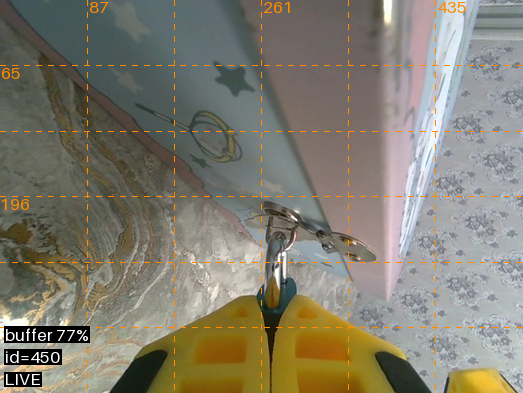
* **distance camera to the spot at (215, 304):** 0.168 m
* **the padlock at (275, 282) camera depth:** 0.089 m
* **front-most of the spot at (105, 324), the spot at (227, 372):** The spot at (227, 372)
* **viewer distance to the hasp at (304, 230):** 0.112 m
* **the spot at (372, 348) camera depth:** 0.064 m
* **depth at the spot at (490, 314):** 0.535 m
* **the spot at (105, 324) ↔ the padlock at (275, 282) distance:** 0.062 m
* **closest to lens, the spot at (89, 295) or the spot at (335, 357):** The spot at (335, 357)
